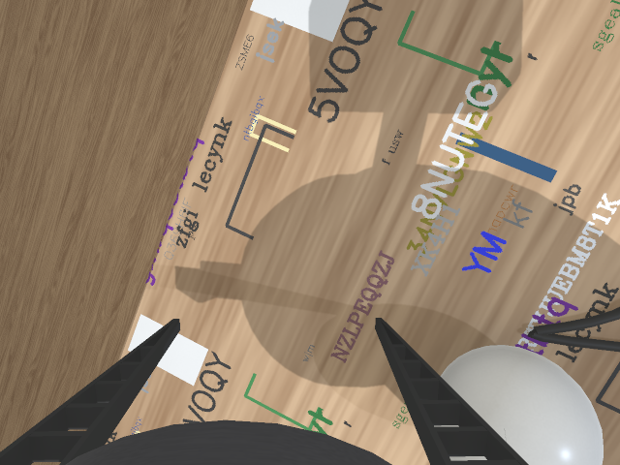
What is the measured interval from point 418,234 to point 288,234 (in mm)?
61

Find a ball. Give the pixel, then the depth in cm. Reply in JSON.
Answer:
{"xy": [528, 405], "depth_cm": 12.2}

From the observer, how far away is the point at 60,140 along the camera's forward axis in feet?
3.900

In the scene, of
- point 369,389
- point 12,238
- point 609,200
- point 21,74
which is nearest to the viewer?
point 609,200

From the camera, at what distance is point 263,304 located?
18.8 centimetres

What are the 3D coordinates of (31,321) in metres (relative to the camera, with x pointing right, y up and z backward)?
(-0.951, -0.303, -1.289)

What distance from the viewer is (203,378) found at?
199 mm

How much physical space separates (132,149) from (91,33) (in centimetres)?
36.2

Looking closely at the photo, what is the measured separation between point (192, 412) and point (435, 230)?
15.8 centimetres

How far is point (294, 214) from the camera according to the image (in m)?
0.180

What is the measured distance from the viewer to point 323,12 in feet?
0.548

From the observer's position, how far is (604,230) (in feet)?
0.511

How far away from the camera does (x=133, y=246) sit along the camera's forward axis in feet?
3.880

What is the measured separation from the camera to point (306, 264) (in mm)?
182

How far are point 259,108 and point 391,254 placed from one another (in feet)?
0.301

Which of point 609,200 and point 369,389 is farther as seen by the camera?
point 369,389

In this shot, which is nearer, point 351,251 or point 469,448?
point 469,448

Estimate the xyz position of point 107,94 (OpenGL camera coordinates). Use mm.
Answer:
(-613, 417, -1140)
